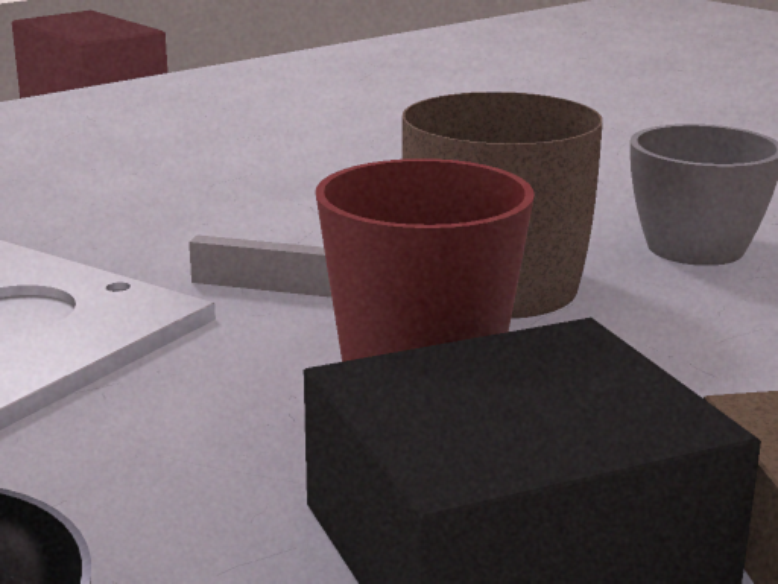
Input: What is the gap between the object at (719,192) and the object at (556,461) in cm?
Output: 17.7 cm
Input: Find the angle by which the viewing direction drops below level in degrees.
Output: 23 deg
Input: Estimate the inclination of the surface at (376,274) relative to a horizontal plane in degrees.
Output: 83 deg
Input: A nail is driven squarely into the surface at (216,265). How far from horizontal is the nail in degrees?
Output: 0 deg
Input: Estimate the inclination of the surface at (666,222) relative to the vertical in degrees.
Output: 16 deg
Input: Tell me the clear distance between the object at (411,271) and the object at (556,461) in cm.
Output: 1.1 cm
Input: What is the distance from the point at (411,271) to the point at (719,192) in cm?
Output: 22.6 cm
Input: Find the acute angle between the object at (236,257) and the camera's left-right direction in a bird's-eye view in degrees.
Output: 14 deg
